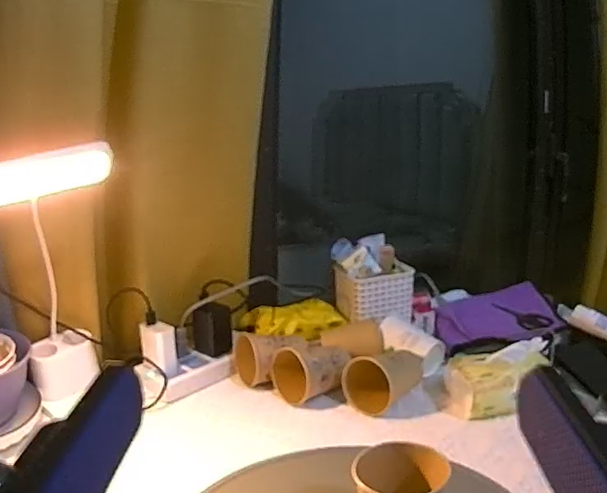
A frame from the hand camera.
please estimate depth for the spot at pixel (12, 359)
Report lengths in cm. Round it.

The spot at pixel (12, 359) sits about 51 centimeters away.

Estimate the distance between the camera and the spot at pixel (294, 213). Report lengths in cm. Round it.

95 centimeters or so.

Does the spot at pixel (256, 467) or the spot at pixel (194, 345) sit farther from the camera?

Farther: the spot at pixel (194, 345)

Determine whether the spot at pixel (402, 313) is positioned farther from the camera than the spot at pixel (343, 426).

yes

